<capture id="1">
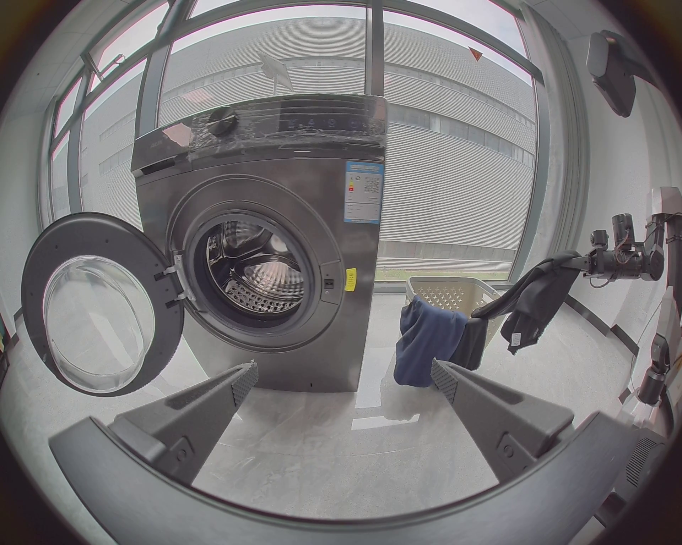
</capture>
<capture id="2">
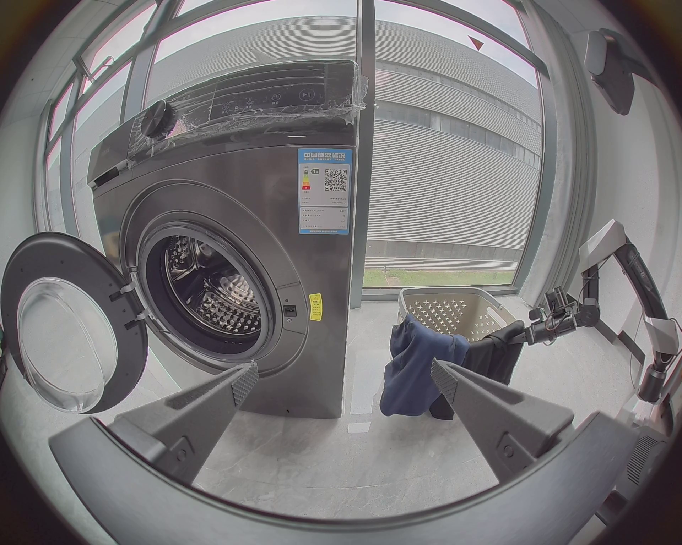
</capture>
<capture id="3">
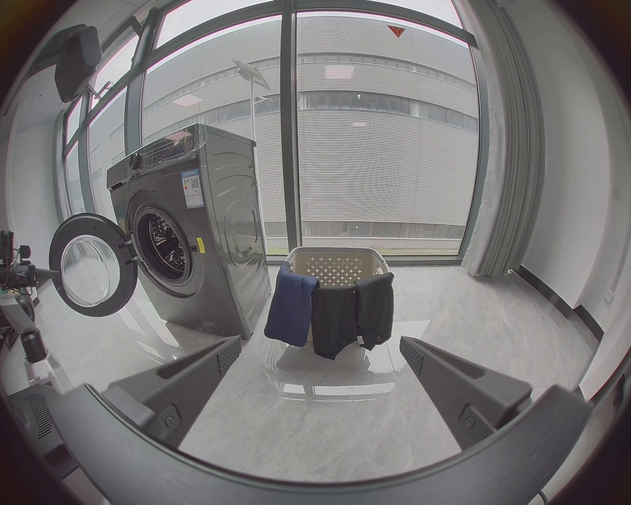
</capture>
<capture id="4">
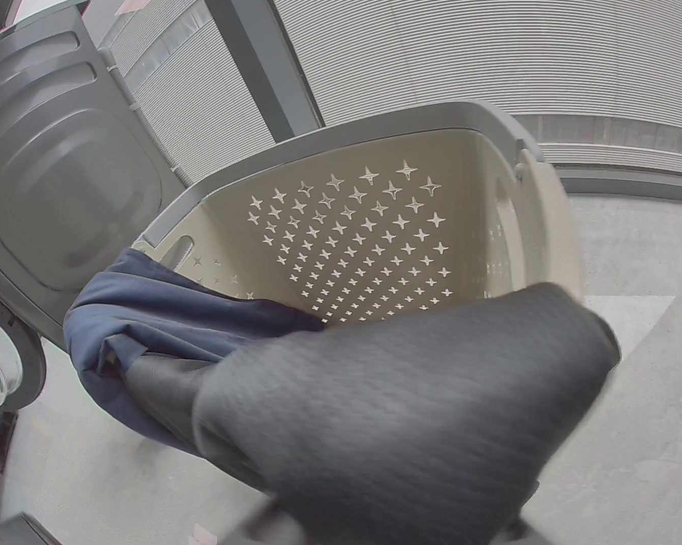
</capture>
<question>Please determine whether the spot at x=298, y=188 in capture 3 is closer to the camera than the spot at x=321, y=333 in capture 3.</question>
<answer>No</answer>
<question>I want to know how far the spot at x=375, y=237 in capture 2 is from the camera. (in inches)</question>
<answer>42.1</answer>
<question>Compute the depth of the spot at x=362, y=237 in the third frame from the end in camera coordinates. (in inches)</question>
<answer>35.8</answer>
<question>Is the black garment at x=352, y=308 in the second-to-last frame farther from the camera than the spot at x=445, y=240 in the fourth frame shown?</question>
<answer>Yes</answer>
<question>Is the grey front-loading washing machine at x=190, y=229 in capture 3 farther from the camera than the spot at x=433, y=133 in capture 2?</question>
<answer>No</answer>
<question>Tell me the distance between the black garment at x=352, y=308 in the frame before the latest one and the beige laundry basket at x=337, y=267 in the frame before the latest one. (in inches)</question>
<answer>10.7</answer>
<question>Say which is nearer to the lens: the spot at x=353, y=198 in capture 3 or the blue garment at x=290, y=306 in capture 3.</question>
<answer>blue garment at x=290, y=306 in capture 3</answer>
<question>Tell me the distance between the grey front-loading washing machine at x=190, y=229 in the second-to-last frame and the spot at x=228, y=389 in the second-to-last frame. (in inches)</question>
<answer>23.2</answer>
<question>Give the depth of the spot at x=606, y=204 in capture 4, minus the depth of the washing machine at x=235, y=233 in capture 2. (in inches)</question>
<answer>9.2</answer>
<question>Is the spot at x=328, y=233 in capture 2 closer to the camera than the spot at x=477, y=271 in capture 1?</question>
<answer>Yes</answer>
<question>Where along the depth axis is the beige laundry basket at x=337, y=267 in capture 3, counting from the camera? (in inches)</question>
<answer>31.2</answer>
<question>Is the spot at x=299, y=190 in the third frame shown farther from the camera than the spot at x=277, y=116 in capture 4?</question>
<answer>Yes</answer>
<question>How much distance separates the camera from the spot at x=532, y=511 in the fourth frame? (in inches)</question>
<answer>7.3</answer>
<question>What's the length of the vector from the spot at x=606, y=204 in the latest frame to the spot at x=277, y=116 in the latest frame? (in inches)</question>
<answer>34.7</answer>
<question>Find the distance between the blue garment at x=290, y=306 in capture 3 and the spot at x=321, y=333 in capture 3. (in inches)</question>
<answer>6.0</answer>
